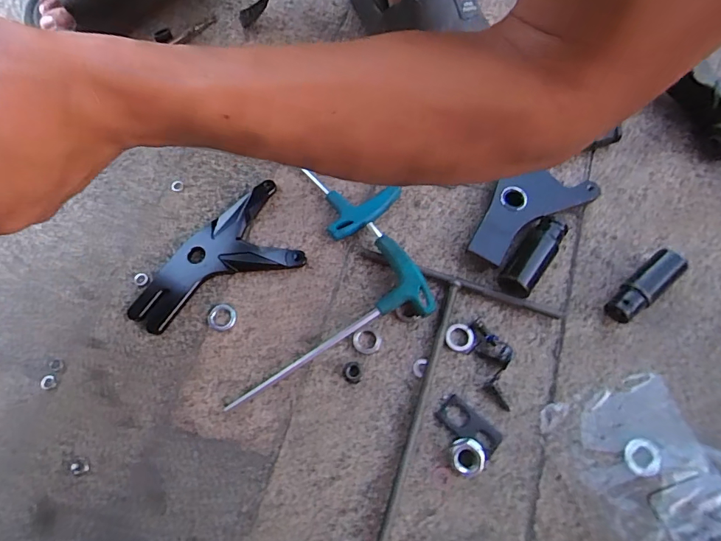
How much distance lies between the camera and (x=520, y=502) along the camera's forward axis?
1.083 feet

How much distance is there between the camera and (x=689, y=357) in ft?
1.182

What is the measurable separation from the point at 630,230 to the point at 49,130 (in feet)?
1.460

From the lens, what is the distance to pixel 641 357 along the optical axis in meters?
0.357

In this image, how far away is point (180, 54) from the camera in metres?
0.182

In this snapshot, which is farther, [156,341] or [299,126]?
[156,341]

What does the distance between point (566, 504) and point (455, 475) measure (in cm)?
8.6

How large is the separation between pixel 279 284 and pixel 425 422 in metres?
0.177

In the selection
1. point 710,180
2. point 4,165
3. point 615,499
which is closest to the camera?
point 4,165

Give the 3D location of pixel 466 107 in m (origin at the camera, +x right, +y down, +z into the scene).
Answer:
(0.046, -0.070, 0.185)

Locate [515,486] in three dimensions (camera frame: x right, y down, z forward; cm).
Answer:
(12.1, 16.8, 33.4)

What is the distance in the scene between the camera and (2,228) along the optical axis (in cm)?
18.5

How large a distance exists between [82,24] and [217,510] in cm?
51.6

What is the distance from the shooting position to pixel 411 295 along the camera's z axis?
0.374 metres

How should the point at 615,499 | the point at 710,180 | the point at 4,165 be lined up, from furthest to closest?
the point at 710,180 > the point at 615,499 > the point at 4,165

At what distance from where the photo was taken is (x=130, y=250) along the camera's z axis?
1.353 ft

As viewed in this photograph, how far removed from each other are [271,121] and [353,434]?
25.9cm

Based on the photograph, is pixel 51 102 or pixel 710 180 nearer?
pixel 51 102

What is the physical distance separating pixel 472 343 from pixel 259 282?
198 mm

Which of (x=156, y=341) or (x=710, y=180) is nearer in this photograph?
(x=156, y=341)

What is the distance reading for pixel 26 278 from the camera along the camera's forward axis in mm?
406

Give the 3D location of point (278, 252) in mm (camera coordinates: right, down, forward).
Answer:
(-78, -17, 408)

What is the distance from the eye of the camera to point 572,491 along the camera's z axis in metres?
0.331
